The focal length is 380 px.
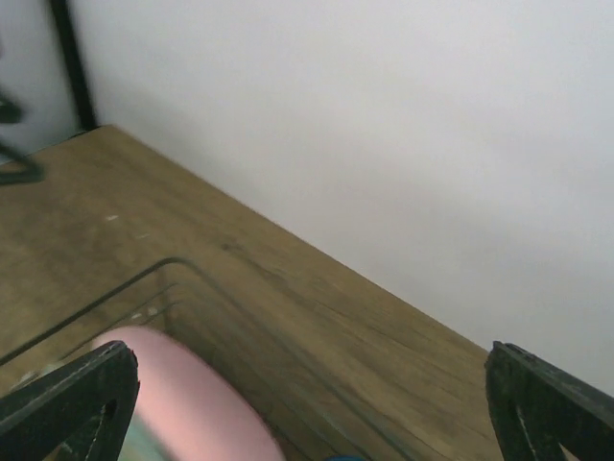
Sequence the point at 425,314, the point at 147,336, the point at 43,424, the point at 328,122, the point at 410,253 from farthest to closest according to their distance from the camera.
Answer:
the point at 425,314, the point at 410,253, the point at 328,122, the point at 147,336, the point at 43,424

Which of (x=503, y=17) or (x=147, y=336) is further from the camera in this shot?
(x=503, y=17)

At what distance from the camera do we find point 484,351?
51.9cm

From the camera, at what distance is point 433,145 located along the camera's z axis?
0.409 meters

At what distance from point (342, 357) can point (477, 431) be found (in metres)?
0.177

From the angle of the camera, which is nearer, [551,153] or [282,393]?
[551,153]

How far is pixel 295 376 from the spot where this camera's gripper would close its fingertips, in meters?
0.378

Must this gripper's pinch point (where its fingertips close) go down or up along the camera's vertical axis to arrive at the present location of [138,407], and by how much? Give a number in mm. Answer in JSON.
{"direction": "down", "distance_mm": 79}

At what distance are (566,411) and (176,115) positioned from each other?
0.648 meters

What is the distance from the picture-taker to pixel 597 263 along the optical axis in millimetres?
381

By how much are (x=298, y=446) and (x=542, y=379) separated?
382mm

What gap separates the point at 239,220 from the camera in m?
0.609

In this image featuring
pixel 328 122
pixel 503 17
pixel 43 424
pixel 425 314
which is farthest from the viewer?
pixel 425 314

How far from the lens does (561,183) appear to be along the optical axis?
0.360m

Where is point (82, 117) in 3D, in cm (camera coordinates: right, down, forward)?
(-43.7, -22.2, 72.9)

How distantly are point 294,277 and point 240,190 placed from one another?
0.598 ft

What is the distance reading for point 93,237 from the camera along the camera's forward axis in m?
0.531

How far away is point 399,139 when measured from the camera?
0.428 meters

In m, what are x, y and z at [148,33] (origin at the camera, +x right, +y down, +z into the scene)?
(-0.233, -0.293, 0.551)

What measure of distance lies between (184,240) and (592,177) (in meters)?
0.499

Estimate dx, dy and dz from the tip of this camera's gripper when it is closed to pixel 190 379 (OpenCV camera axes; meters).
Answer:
(-0.084, 0.073, 0.172)

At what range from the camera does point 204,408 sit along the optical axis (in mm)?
251

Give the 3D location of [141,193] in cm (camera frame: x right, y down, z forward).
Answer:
(-26.8, -6.0, 61.0)

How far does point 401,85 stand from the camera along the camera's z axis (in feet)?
1.290

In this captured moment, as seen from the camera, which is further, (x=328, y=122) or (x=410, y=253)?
(x=410, y=253)

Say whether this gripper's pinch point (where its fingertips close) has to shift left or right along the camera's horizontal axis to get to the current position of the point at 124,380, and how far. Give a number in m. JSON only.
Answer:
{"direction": "left", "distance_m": 0.045}

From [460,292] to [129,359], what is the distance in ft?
1.561
